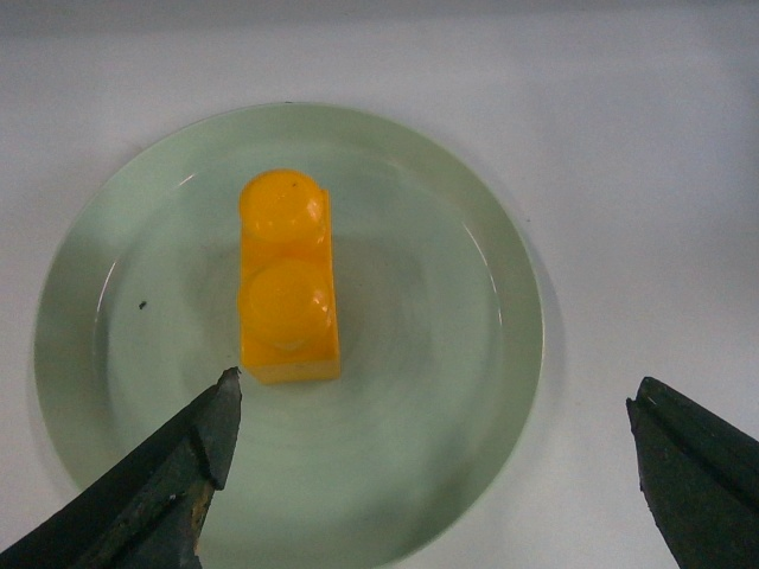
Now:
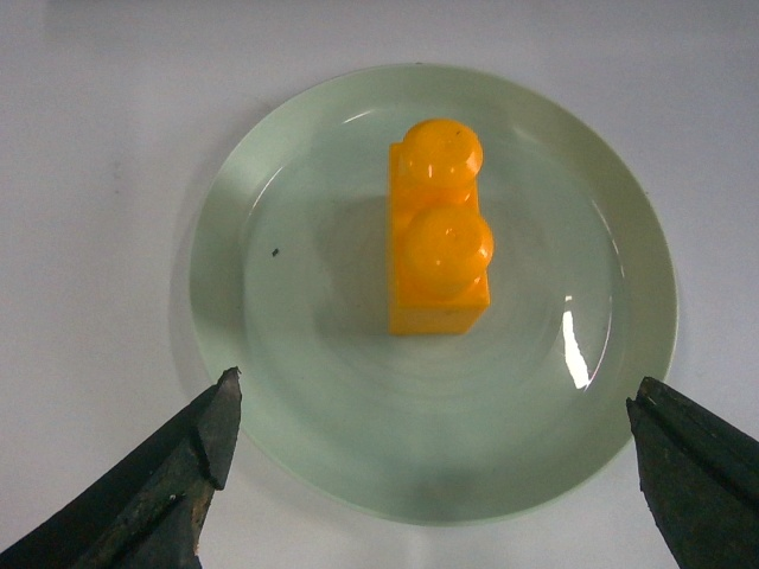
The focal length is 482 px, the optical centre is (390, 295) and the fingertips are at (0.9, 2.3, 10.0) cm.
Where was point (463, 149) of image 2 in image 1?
[299, 201]
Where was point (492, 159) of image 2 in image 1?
[370, 195]
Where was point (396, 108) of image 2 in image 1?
[272, 147]
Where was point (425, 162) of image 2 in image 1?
[261, 217]
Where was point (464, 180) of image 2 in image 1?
[307, 230]
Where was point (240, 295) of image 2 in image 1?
[101, 354]
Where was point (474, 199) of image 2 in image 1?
[328, 246]
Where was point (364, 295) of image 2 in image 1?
[236, 345]
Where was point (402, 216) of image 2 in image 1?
[249, 270]
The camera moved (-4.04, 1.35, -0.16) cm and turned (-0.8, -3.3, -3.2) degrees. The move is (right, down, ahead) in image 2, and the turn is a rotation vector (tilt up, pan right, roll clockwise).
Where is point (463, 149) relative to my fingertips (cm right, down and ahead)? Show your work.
Match in image 1: (299, 201)
Lens distortion: small
Corrected for the turn = (299, 201) rotated by (0.8, 3.3, 3.2) degrees = (333, 191)
Shift in x = 333 − 463 = -130 px
Pixels from centre = 333 − 390 = -57 px
Depth = (focal length × move right − pixels from centre × move ahead) ÷ shift = (482 × (-4.04) − (-57) × (-0.16)) ÷ (-130) = (-1947.28 − 9.12) ÷ (-130) = -1956.4 ÷ (-130) = 15.0 cm
Right of the camera = (x − centre x) × depth ÷ focal length = (463 − 390) × 15.0 ÷ 482 = 2.3 cm
Down from the camera = (y − centre y) × depth ÷ focal length = (149 − 295) × 15.0 ÷ 482 = -4.5 cm
From the fingertips = (right, down, depth) − fingertips = (2.3, -4.5, 15.0) − (0.9, 2.3, 10.0) = (1.4, -6.8, 5.0) cm
If I closed now, would that point be between the fingertips? no
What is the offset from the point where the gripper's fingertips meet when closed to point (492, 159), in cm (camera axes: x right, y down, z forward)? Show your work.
Match in image 1: (370, 195)
Lens distortion: small
Corrected for the turn = (370, 195) rotated by (0.8, 3.3, 3.2) degrees = (404, 188)
Shift in x = 404 − 492 = -88 px
Pixels from centre = 404 − 390 = 14 px
Depth = (focal length × move right − pixels from centre × move ahead) ÷ shift = (482 × (-4.04) − 14 × (-0.16)) ÷ (-88) = (-1947.28 − (-2.24)) ÷ (-88) = -1945.04 ÷ (-88) = 22.1 cm
Right of the camera = (x − centre x) × depth ÷ focal length = (492 − 390) × 22.1 ÷ 482 = 4.7 cm
Down from the camera = (y − centre y) × depth ÷ focal length = (159 − 295) × 22.1 ÷ 482 = -6.2 cm
From the fingertips = (right, down, depth) − fingertips = (4.7, -6.2, 22.1) − (0.9, 2.3, 10.0) = (3.8, -8.5, 12.1) cm
If I closed now, would that point be between the fingertips? no
